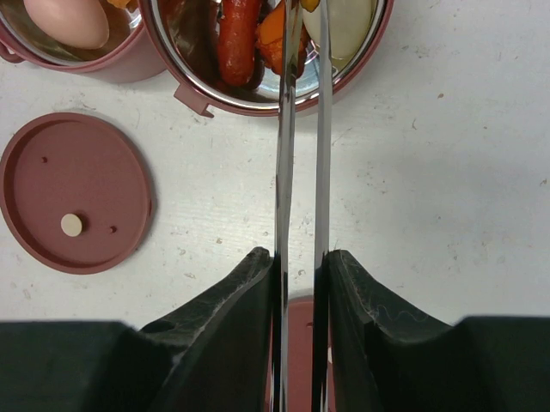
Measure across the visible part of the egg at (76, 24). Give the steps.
True size ≈ 5.1 cm
Opposite edges: (36, 24), (107, 24)
Apparent size = 107 - 36 = 71 px
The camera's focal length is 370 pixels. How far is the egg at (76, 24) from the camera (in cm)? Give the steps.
Distance = focal length · true size / apparent size = 370 · 5.1 / 71 = 26.6 cm
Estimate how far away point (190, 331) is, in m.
0.067
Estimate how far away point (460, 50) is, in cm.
28.2
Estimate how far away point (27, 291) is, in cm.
36.7
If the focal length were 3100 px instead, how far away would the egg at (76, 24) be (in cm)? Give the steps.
Distance = focal length · true size / apparent size = 3100 · 5.1 / 71 = 222.7 cm
